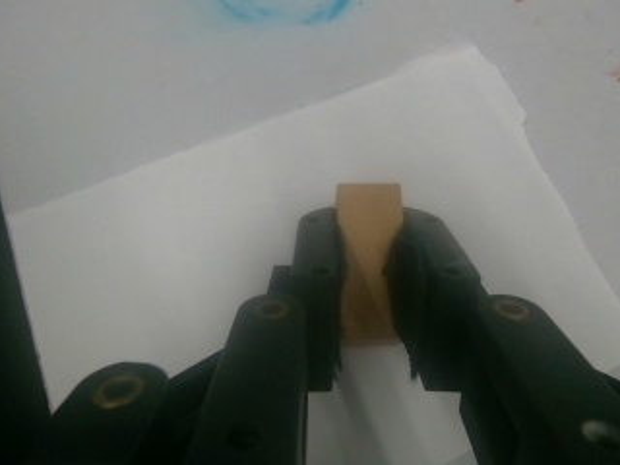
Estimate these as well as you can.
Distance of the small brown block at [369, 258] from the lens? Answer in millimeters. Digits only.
92
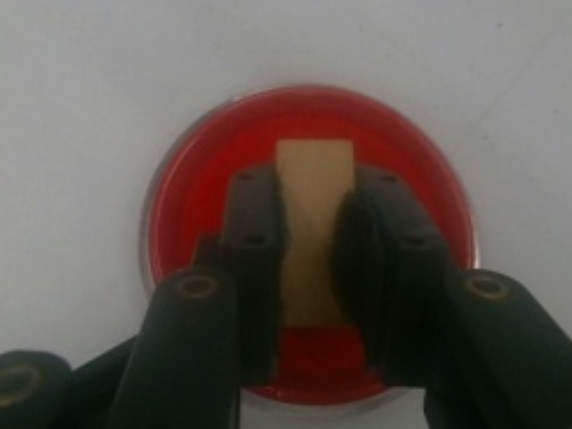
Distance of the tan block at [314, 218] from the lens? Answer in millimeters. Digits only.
94
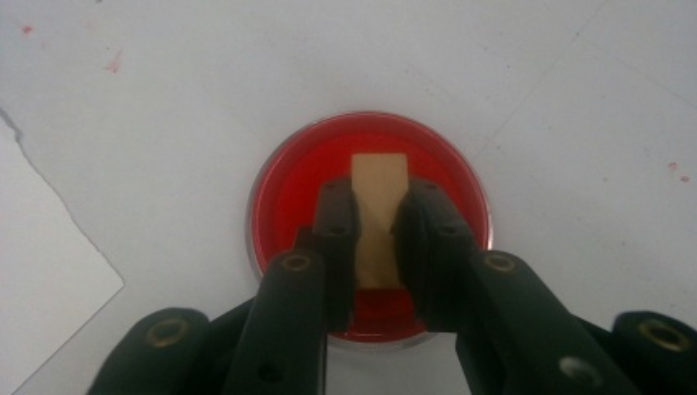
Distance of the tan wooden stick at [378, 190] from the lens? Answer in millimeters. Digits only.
94
